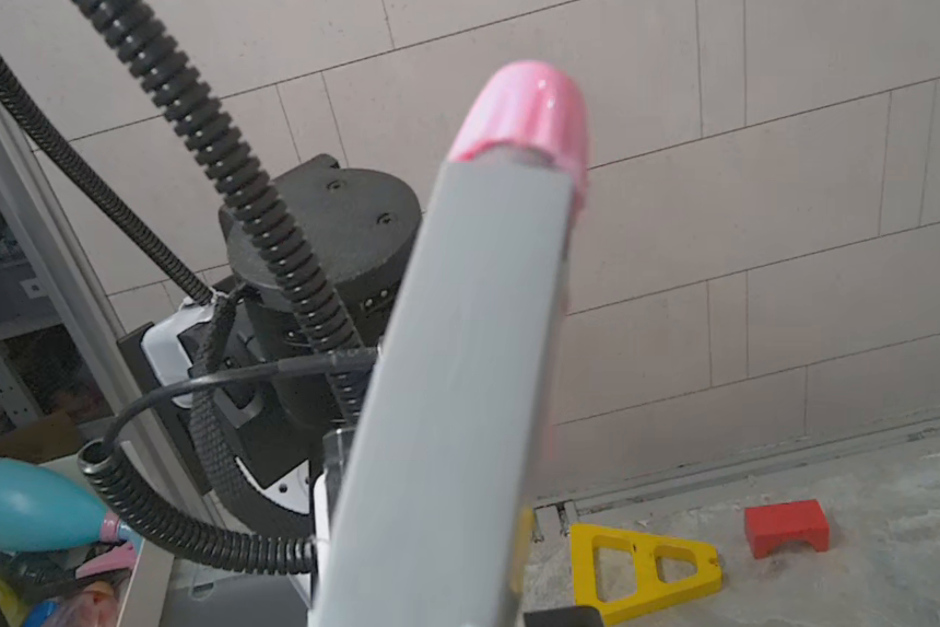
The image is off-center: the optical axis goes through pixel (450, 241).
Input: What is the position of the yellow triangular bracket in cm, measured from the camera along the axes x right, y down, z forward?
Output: (19.4, 22.1, 65.2)
